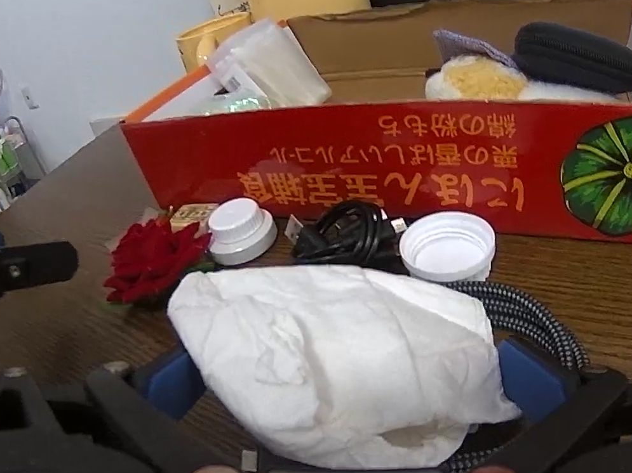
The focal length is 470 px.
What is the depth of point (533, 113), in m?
0.173
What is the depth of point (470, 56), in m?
0.271
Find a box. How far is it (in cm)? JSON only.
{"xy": [622, 170], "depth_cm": 17.3}
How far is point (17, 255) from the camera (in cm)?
16.2
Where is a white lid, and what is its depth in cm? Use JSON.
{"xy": [443, 247], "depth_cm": 20.0}
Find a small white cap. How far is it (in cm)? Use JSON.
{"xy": [241, 227], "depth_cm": 24.4}
